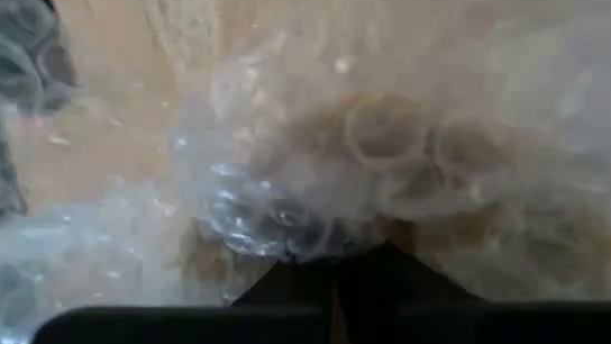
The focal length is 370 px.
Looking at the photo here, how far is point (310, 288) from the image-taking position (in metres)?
0.062

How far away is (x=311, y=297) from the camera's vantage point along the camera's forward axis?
0.059 meters

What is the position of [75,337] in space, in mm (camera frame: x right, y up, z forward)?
(-22, -16, 34)

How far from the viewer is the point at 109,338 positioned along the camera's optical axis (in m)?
0.034

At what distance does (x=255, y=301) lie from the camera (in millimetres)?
58

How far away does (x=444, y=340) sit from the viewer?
4.3 centimetres

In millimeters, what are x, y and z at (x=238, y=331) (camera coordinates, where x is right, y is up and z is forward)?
(-6, -15, 34)

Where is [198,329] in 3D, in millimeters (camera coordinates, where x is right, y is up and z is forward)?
(-10, -15, 34)

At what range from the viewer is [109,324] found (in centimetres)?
3.4

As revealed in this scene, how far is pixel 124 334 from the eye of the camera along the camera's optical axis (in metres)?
0.034

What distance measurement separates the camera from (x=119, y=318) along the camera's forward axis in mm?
34

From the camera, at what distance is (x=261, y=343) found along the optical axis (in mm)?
35
